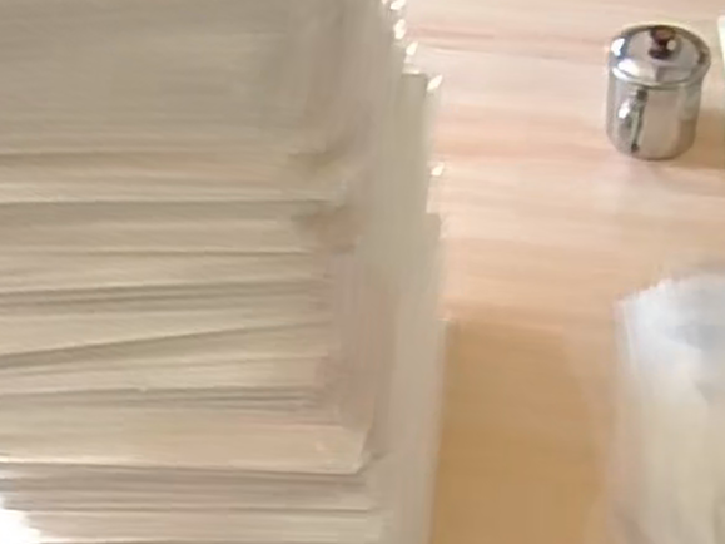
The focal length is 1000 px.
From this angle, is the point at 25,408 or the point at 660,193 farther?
the point at 660,193

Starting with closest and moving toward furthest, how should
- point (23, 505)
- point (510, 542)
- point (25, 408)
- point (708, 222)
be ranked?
point (25, 408), point (23, 505), point (510, 542), point (708, 222)

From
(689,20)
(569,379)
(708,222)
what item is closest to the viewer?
(569,379)

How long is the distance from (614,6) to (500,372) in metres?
0.45

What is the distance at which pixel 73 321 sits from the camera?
41.4cm

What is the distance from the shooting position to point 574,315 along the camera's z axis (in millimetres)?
797

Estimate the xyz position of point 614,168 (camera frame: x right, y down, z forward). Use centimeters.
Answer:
(24.1, -10.0, 93.6)

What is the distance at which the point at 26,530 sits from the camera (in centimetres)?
54.9

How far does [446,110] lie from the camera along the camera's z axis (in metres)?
1.09

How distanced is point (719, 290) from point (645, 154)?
169 millimetres

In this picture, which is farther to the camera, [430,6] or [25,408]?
[430,6]

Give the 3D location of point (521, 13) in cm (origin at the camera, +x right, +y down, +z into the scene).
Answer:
(17.2, -27.8, 106.4)

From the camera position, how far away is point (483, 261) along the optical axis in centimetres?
83.7

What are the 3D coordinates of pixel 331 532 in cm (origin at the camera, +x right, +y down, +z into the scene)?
(-1.5, 13.3, 51.9)

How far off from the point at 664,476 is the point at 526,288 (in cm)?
19.9

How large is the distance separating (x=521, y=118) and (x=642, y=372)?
390 mm

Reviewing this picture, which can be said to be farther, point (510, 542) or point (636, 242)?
point (636, 242)

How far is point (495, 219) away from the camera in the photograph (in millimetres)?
871

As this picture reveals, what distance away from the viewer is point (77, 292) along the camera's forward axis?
0.41 metres

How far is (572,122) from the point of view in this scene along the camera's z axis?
3.341ft

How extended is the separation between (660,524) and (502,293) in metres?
0.23

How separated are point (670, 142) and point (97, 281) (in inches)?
24.95

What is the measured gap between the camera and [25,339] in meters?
0.42
